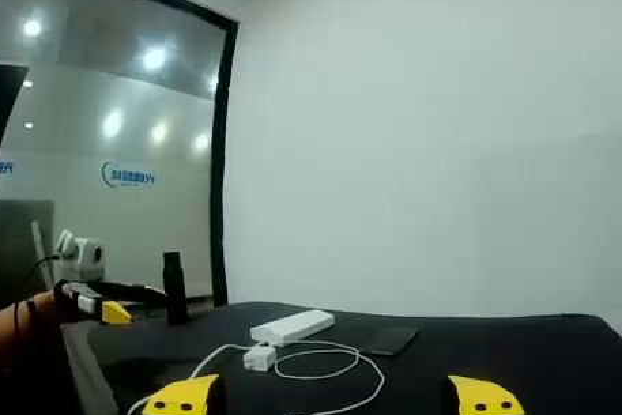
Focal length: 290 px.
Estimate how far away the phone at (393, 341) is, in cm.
58.7
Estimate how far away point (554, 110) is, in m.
0.535
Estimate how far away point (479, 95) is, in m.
0.655
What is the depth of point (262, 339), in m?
0.597
